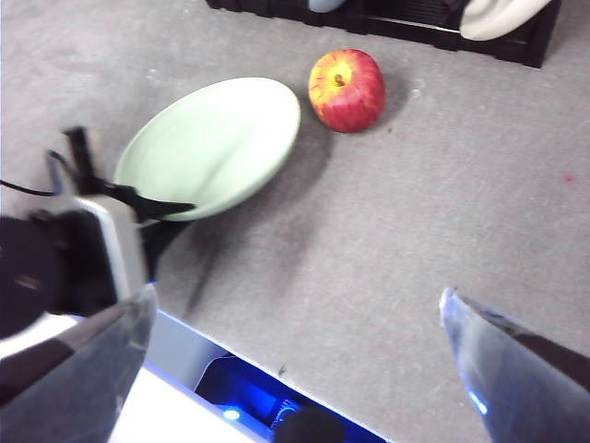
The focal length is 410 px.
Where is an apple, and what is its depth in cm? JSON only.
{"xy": [347, 85], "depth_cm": 37.0}
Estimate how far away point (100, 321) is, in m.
0.104
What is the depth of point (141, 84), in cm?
53.1
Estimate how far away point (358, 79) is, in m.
0.368
